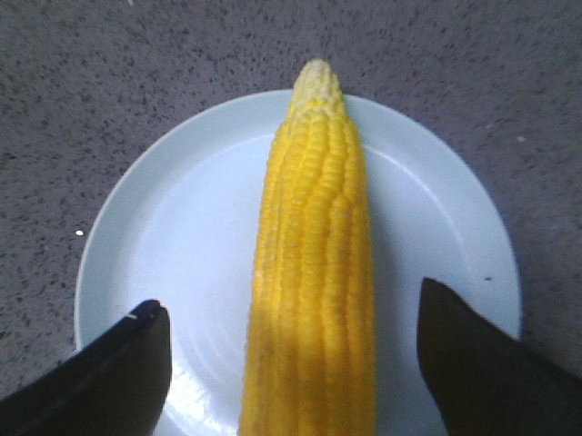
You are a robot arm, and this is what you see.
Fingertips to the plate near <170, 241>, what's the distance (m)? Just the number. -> 0.112
